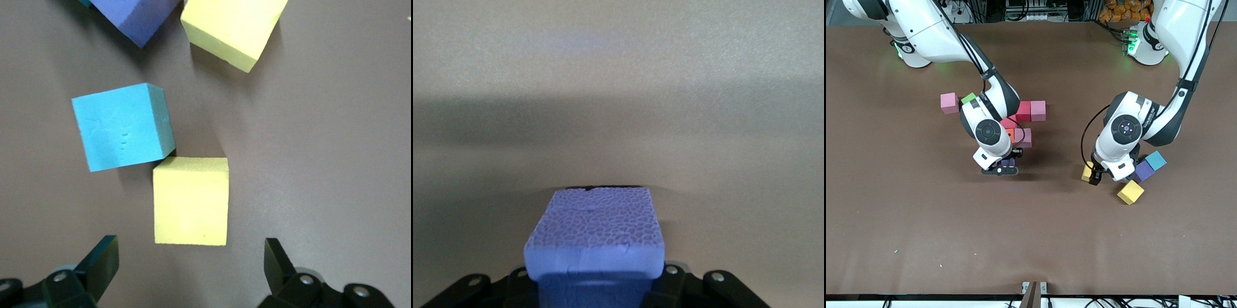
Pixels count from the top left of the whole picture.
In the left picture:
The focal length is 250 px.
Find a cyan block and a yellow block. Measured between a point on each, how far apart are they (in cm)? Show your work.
Cyan block: at (121, 135), depth ~ 18.9 cm
Yellow block: at (192, 201), depth ~ 19.7 cm
Gap in the image plane ~ 7.4 cm
Depth gap = 19.7 - 18.9 = 0.8 cm
Straight-line distance = sqrt(gap in the image plane**2 + depth gap**2) = sqrt(7.4**2 + 0.8**2) = 7.4 cm
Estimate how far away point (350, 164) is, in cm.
24.4
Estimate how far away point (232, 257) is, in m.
0.267
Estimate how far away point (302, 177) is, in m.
0.248
